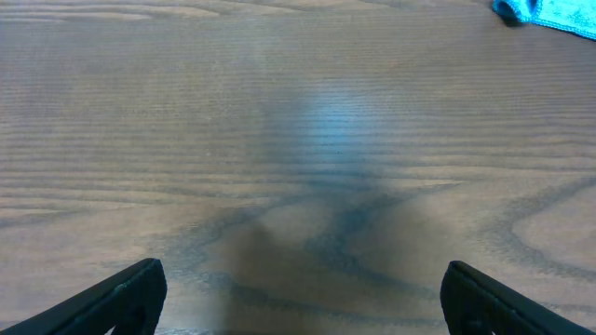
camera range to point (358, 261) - 18.3 cm
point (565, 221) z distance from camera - 19.4 cm
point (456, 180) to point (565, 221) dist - 7.1 cm
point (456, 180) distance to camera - 20.6 cm
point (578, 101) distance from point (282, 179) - 24.1 cm
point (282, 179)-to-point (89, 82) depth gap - 3.5 cm
